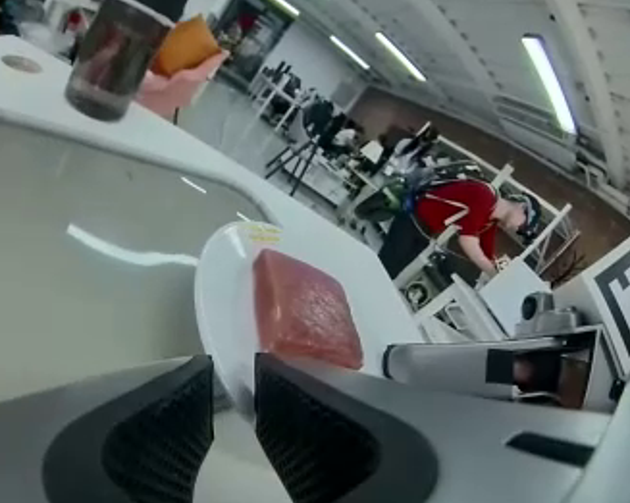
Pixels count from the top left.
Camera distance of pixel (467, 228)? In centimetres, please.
164.4 centimeters
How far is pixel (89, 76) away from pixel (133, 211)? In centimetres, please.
17.9 centimeters
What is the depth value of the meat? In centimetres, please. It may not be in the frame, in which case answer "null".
14.8 centimeters
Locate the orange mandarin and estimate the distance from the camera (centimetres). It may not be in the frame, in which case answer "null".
null
